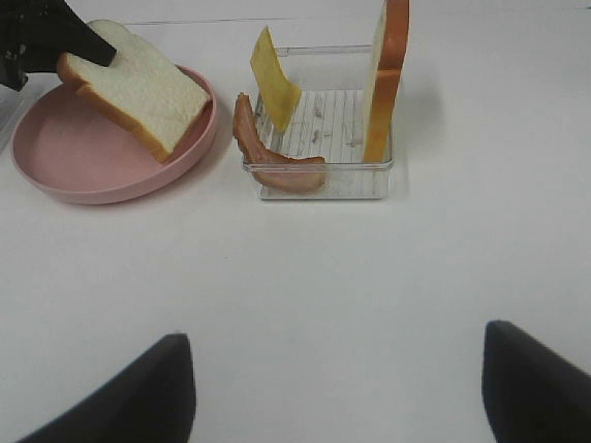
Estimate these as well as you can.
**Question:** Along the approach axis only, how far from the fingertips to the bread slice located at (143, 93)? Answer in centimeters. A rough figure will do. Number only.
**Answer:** 41

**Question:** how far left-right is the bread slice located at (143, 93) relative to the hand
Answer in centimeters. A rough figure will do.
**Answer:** left 17

